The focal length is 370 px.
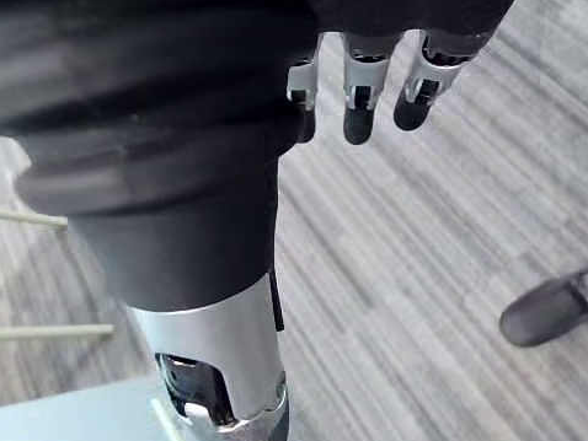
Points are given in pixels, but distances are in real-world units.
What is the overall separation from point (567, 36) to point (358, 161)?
14.10 inches

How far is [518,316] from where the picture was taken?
516mm

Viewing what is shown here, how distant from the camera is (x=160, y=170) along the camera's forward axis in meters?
0.050

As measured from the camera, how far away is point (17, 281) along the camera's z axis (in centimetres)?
117.3

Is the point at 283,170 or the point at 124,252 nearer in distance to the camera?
the point at 124,252

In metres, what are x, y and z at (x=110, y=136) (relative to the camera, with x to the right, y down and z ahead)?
(-0.024, -0.011, 0.049)

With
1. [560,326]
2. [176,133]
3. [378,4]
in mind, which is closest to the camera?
[176,133]

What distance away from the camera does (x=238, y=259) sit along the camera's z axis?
6.1cm

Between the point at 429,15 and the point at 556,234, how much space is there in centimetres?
54.8

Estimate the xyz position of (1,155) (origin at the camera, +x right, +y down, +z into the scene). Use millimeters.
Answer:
(-1062, -237, 1365)

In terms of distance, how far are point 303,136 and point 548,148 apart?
21.02 inches

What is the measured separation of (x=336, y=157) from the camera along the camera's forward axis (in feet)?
2.304

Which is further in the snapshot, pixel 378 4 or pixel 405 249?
pixel 405 249

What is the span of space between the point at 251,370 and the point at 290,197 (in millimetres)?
672

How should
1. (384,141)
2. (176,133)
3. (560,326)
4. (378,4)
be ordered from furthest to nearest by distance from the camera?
(384,141)
(560,326)
(378,4)
(176,133)

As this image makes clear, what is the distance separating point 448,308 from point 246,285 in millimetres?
571

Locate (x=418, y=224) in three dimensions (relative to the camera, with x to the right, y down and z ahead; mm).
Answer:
(203, 6, 611)

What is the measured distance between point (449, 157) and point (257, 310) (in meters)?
0.609

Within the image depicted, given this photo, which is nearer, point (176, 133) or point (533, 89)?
point (176, 133)

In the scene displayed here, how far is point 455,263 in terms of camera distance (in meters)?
0.574

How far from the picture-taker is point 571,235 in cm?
51.3

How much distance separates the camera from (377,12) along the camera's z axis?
82 millimetres

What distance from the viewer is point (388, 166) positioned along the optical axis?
0.653 m
